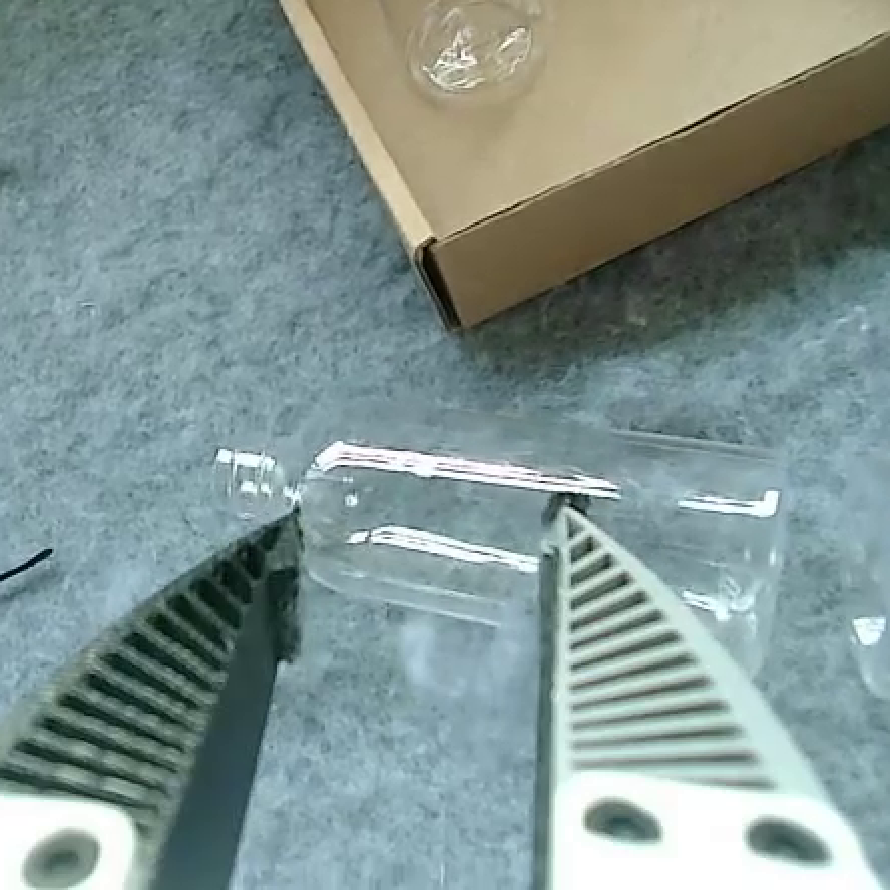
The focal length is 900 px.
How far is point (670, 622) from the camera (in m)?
0.102
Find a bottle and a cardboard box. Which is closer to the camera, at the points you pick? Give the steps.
Bottle: pixel (419, 500), depth ≈ 19.0 cm
Cardboard box: pixel (722, 57), depth ≈ 21.9 cm
Depths: 19.0 < 21.9
Closer: bottle
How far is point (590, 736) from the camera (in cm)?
8.9
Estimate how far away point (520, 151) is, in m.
0.228
